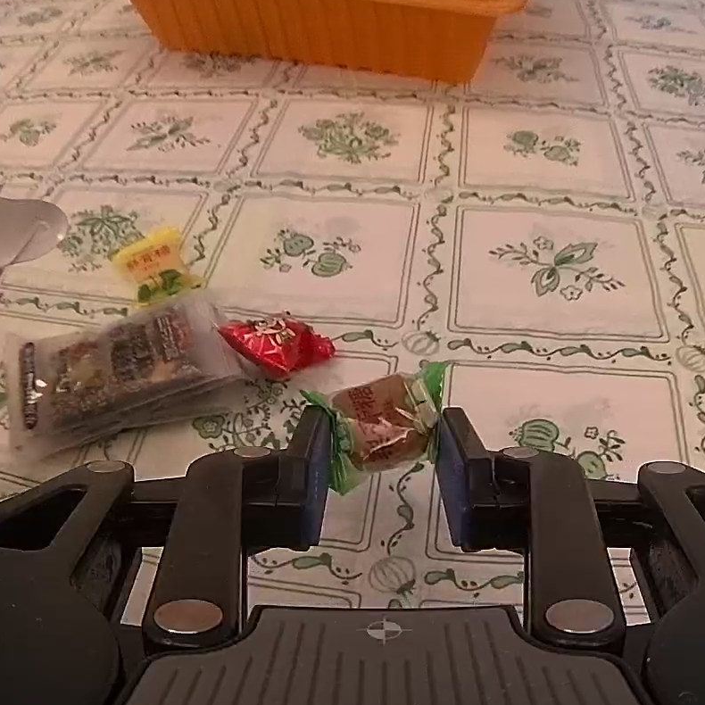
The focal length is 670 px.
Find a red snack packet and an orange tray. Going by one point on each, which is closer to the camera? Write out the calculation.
Red snack packet: at (283, 345), depth ~ 21.7 cm
Orange tray: at (421, 11), depth ~ 33.6 cm
Comparison: 21.7 < 33.6
Answer: red snack packet
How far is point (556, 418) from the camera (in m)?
0.22
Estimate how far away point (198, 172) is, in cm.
32.6
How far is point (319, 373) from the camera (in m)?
0.23
